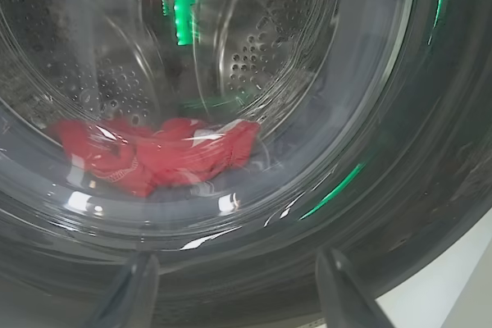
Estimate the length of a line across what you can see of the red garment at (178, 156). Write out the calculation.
Actual size ≈ 13.9 cm
Edge pixels: (71, 159), (249, 155)
Size in pixels = √((249 - 71)² + (159 - 155)²) = 178 px
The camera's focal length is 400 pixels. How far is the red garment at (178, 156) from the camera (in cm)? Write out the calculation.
Distance = focal length × actual size / size in pixels = 400 × 13.9 / 178 = 31.2 cm
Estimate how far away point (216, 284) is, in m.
0.291
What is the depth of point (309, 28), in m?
0.272
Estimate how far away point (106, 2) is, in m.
0.277
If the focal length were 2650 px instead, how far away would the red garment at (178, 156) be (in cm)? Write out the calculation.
Distance = focal length × actual size / size in pixels = 2650 × 13.9 / 178 = 206.9 cm
